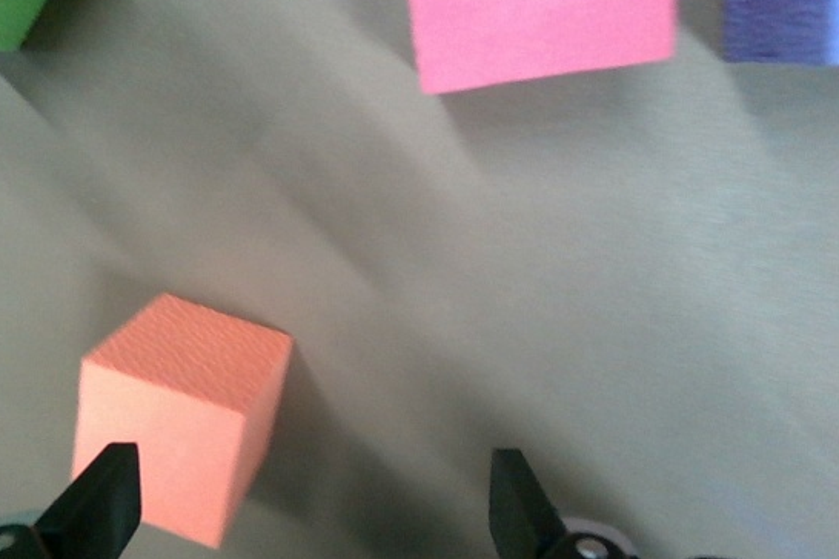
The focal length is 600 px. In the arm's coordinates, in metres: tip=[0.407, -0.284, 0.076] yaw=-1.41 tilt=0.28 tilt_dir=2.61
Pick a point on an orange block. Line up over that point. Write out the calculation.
Orange block: pixel (180, 418)
Going straight down, the gripper lands at: (365, 343)
Error right in the picture ≈ -0.055 m
Error up in the picture ≈ -0.004 m
Picture right, in the arm's axes = (cos(yaw), sin(yaw)) = (cos(-1.41), sin(-1.41)) = (0.160, -0.987)
Picture up, in the arm's axes = (-sin(yaw), cos(yaw)) = (0.987, 0.160)
Move = error right × picture right + error up × picture up = -0.055 × (0.160, -0.987) + (-0.004) × (0.987, 0.160) = (-0.013, 0.054) m
Goal = tip + move = (0.407, -0.284) + (-0.013, 0.054) = (0.394, -0.230) m
Distance to move = √((-0.013)² + 0.054²) = 0.056 m
Already lined up (within 0.02 m)? 0.056 ≥ 0.02, so no
